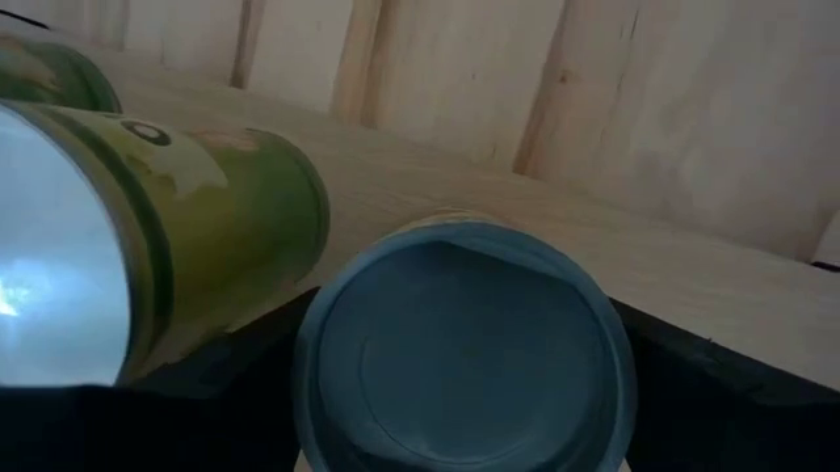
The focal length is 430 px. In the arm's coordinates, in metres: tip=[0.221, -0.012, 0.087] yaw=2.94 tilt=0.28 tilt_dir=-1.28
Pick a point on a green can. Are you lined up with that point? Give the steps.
Green can: at (167, 220)
Going straight down, the gripper lands at: (462, 314)
Error right in the picture ≈ -0.055 m
Error up in the picture ≈ 0.025 m
Picture right, in the arm's axes = (cos(yaw), sin(yaw)) = (cos(2.94), sin(2.94)) = (-0.980, 0.200)
Picture up, in the arm's axes = (-sin(yaw), cos(yaw)) = (-0.200, -0.980)
Move = error right × picture right + error up × picture up = -0.055 × (-0.980, 0.200) + 0.025 × (-0.200, -0.980) = (0.049, -0.036) m
Target = tip + move = (0.221, -0.012) + (0.049, -0.036) = (0.270, -0.048) m
Distance to move = √(0.049² + (-0.036)²) = 0.061 m
Lined up (within 0.02 m)? 0.061 ≥ 0.02, so no
